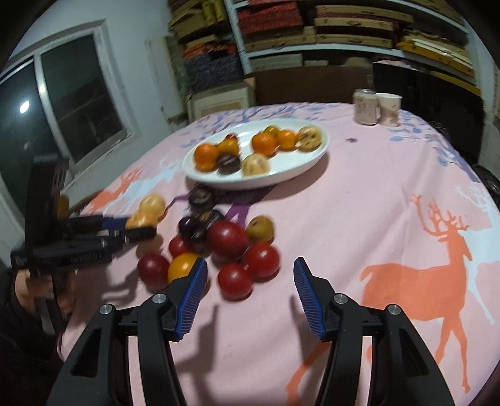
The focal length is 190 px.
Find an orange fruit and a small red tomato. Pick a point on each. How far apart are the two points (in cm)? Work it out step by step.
Orange fruit: at (264, 143), depth ~ 29.9 cm
Small red tomato: at (235, 281), depth ~ 14.5 cm
Gap across the image ~ 17.1 cm
Depth gap = 29.9 - 14.5 = 15.4 cm
Straight-line distance = sqrt(gap across the image**2 + depth gap**2) = sqrt(17.1**2 + 15.4**2) = 23.0 cm
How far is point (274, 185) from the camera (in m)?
0.258
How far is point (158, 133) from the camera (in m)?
1.370
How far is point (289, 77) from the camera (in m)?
1.093
